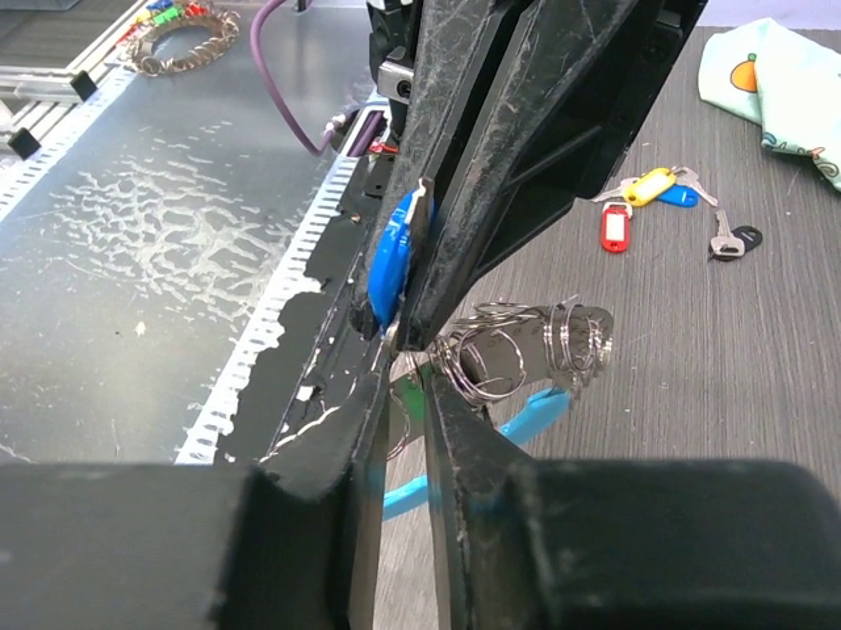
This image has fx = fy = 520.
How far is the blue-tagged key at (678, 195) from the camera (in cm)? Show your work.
True size ≈ 3.0 cm
Edge pixels: (664, 192), (698, 200)
Size in the image = √((698 − 664)² + (200 − 192)²) = 35 px
Distance from the camera = focal length × true size ÷ size in the image = 520 × 3.0 ÷ 35 = 44.6 cm
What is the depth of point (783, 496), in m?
0.033
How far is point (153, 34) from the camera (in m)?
0.721
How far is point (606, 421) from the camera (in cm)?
35.5
